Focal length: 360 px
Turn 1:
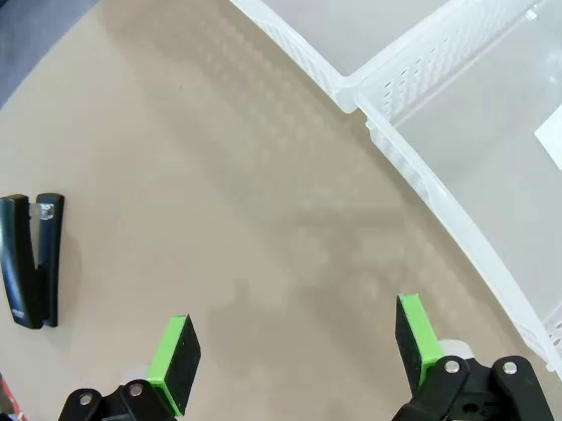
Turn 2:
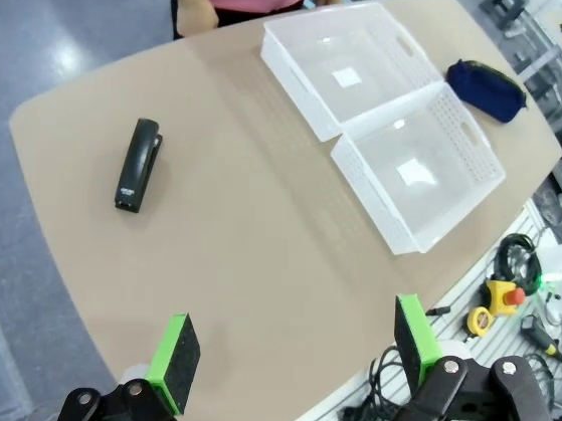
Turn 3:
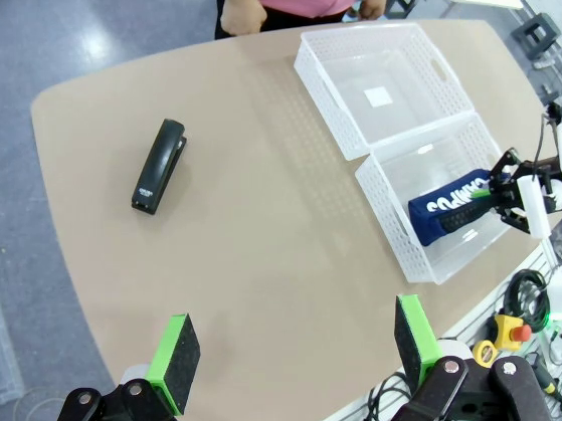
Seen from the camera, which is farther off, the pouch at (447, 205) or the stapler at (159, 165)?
pouch

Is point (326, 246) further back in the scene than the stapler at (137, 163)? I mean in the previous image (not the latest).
Yes

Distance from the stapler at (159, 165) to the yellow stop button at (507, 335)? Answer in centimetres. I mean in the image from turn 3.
77.2

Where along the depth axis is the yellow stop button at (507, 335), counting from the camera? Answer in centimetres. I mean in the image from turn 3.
66.9

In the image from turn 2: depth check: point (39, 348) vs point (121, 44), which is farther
point (121, 44)

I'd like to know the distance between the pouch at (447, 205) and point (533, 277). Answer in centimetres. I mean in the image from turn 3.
51.8

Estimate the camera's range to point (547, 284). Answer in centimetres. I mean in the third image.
80.6

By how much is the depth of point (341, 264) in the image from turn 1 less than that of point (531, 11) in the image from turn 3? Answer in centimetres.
265.4

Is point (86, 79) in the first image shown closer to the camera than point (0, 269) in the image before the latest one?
Yes

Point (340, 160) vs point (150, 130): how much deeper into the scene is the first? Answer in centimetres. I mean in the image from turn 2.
11.9

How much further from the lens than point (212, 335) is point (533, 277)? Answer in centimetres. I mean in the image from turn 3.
34.1

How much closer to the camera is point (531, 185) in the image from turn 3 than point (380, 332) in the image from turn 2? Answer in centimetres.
15.8

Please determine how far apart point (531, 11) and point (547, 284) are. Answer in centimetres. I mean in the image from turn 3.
377.1

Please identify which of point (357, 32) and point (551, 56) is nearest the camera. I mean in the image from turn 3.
point (357, 32)

